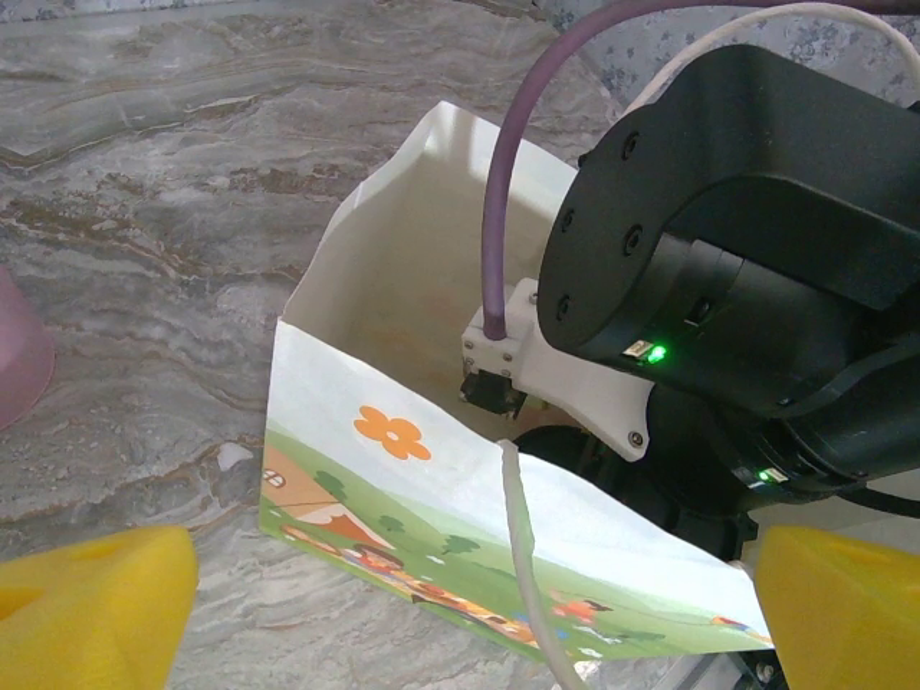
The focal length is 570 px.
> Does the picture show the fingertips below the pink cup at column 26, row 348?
yes
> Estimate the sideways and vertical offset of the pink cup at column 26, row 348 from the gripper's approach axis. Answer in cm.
left: 26.1 cm / down: 7.0 cm
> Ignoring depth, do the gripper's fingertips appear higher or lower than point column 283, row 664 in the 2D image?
higher
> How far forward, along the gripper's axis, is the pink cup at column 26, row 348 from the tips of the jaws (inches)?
8.7 in
